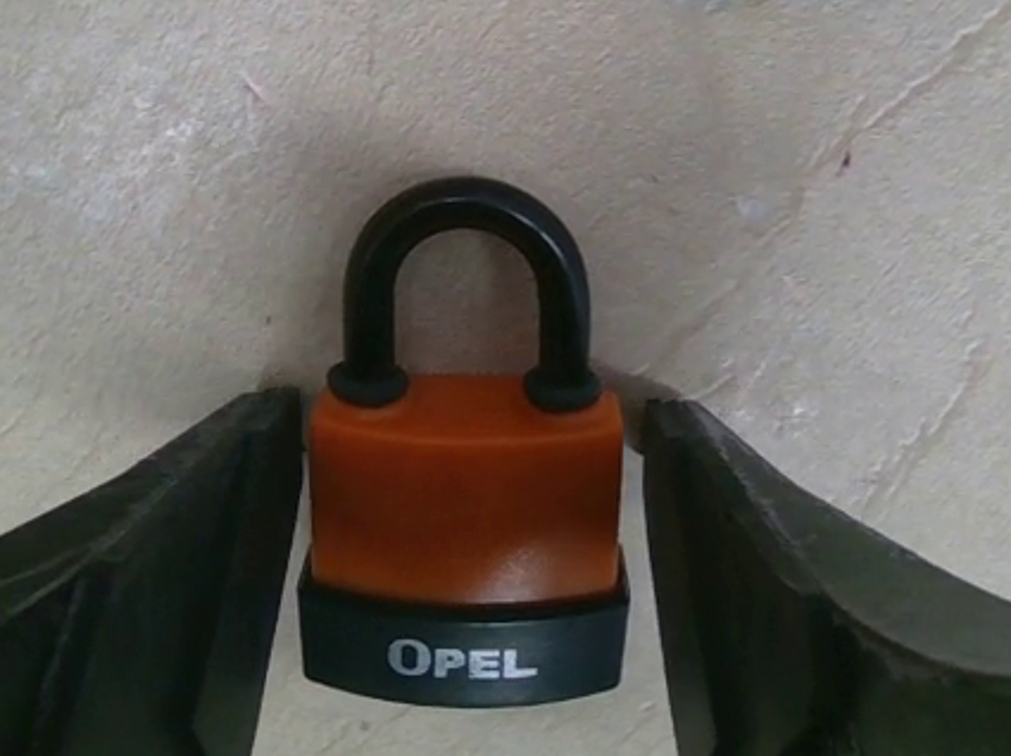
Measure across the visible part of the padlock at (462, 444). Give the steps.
True size ≈ 7.1 cm
Endpoints: (462, 179), (462, 707)
Size in the image = 707 - 179 = 528 px
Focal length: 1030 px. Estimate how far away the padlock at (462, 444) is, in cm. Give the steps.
Depth = focal length * true size / size in the image = 1030 * 7.1 / 528 = 13.9 cm
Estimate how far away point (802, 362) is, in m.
0.148
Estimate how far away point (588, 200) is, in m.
0.138
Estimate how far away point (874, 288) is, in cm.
14.3
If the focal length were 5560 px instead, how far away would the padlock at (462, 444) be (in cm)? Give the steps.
Depth = focal length * true size / size in the image = 5560 * 7.1 / 528 = 74.8 cm
